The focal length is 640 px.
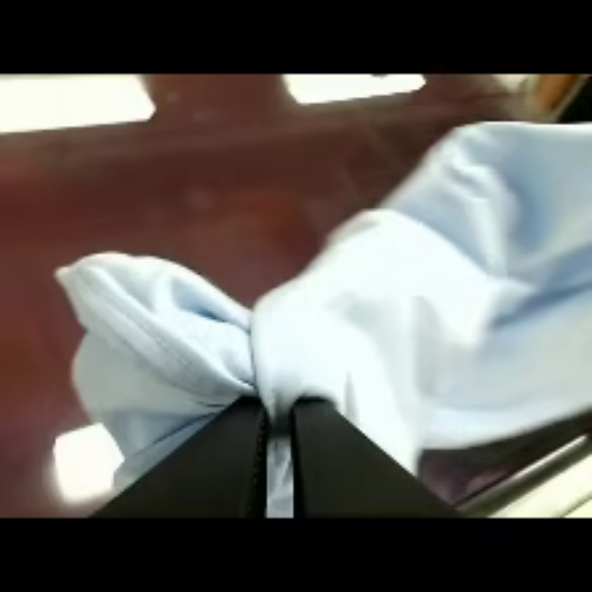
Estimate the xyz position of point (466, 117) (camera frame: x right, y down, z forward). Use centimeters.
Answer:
(31.0, -30.8, 103.5)

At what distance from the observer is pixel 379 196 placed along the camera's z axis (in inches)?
33.98

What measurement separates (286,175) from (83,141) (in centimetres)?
25.4

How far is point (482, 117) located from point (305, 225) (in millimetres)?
454

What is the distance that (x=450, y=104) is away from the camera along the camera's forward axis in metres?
1.04

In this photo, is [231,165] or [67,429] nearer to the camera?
[67,429]

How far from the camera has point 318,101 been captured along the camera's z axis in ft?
3.02

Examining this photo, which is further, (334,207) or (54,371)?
(334,207)

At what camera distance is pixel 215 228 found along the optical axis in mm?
738

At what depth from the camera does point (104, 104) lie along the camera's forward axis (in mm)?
774

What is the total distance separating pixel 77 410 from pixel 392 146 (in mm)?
595

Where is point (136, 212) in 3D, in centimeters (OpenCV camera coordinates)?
(-15.6, -10.4, 70.8)

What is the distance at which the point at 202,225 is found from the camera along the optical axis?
0.73m

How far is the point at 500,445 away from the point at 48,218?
1.903ft

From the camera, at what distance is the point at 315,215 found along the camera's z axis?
806mm

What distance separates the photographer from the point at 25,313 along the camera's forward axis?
1.981 ft

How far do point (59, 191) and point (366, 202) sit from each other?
39.0cm

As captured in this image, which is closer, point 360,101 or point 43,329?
point 43,329

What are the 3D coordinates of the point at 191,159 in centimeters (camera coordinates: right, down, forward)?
(-10.3, -18.0, 77.8)

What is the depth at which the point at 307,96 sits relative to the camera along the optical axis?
0.92 m

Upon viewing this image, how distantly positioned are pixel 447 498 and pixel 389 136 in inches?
20.51
